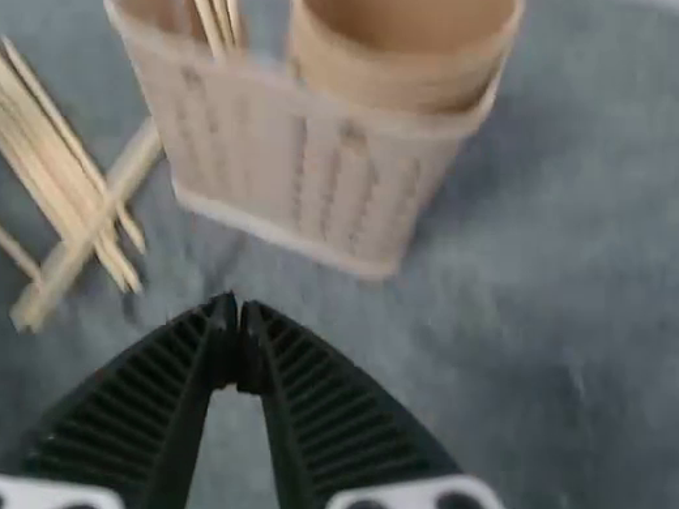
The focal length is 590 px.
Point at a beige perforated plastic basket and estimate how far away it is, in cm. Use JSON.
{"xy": [327, 176], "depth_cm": 26.1}
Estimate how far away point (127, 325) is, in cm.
32.1
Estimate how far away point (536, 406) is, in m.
0.300
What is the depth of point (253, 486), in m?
0.286
